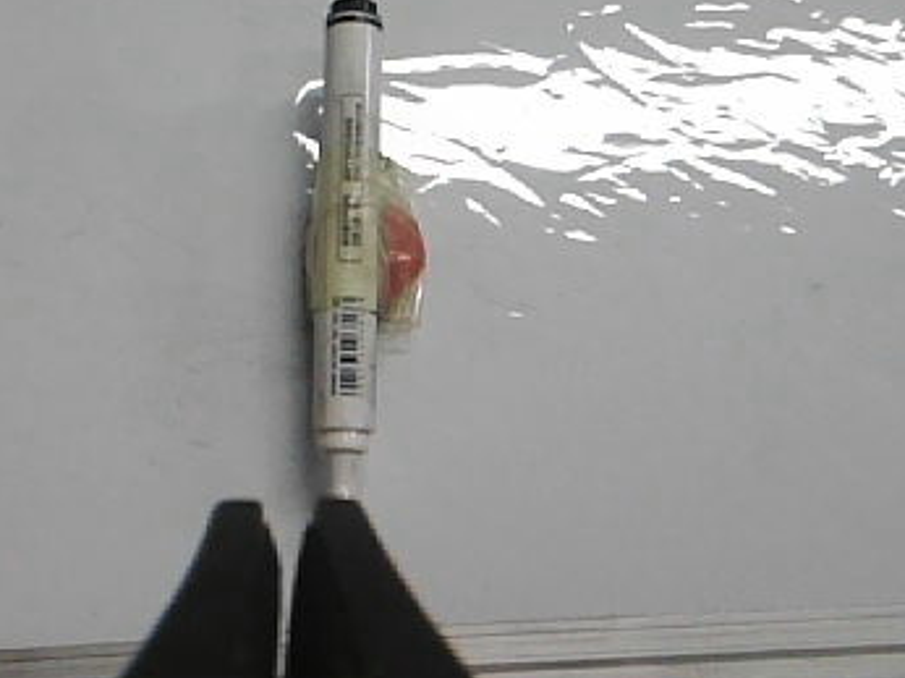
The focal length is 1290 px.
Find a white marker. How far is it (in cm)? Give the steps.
Position in the image: (346, 270)
Edge pixels: (307, 247), (377, 247)
Apparent size = 377 - 307 = 70 px
Real size ≈ 1.7 cm
Depth = focal length × real size / apparent size = 1290 × 1.7 / 70 = 31.3 cm
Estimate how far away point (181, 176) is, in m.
0.34
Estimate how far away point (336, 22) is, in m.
0.33
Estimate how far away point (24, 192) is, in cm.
33.7
